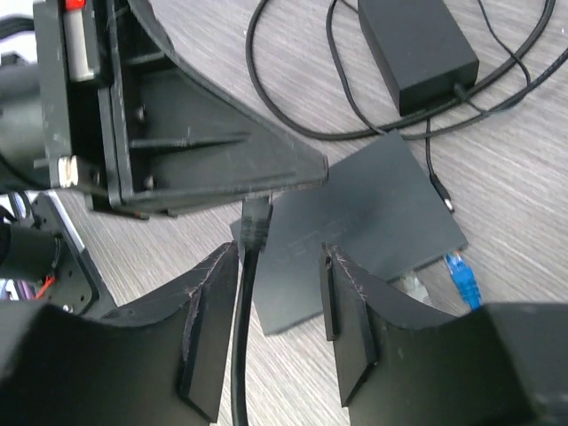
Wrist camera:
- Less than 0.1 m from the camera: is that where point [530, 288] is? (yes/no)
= no
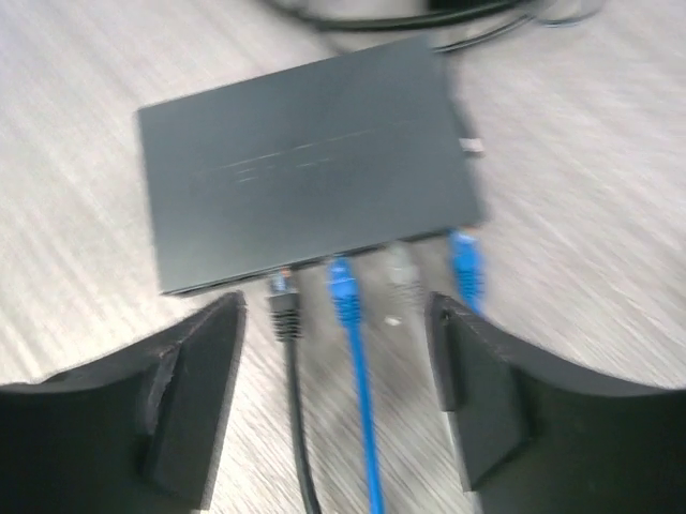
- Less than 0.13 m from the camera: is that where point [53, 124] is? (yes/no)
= no
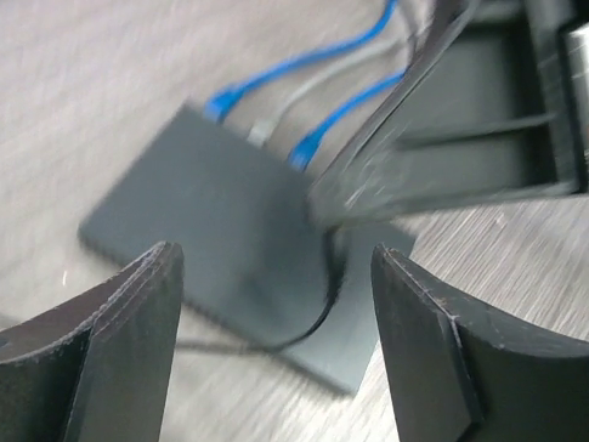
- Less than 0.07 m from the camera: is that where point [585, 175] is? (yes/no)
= no
